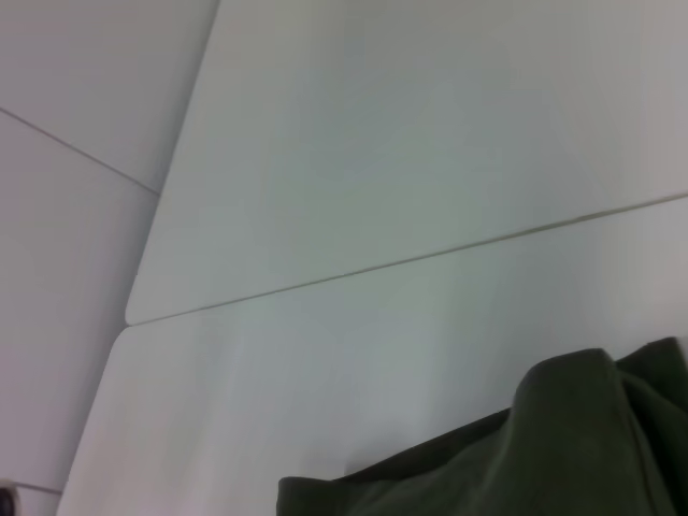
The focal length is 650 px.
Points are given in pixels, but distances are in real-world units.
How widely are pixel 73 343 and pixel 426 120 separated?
533 mm

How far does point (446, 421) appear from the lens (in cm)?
40.2

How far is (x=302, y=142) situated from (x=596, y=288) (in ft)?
1.269

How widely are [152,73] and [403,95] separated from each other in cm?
51.5

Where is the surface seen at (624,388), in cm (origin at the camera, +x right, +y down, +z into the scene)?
(12.0, 5.6, 28.8)

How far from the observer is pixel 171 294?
75.9cm

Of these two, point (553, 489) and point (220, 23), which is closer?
point (553, 489)

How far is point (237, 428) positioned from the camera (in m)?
0.560

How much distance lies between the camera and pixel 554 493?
27.1cm

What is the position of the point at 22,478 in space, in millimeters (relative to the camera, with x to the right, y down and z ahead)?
(-374, 249, 749)

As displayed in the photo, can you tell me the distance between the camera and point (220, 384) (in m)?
0.606

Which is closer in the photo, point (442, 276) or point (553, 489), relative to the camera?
point (553, 489)

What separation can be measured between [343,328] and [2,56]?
0.601 meters

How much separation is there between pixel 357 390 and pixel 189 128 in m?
0.584

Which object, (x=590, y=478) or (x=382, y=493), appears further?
(x=382, y=493)

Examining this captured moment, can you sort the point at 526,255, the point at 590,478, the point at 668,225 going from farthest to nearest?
the point at 526,255 > the point at 668,225 > the point at 590,478

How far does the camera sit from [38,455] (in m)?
0.764

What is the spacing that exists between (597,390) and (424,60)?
1.246 ft

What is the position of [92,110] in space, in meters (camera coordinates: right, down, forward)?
(-0.345, -0.202, 0.881)

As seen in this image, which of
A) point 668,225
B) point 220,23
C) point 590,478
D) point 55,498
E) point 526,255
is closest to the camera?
point 590,478

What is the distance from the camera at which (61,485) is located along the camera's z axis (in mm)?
772

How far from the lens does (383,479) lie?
1.315ft

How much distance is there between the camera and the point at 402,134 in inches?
21.92
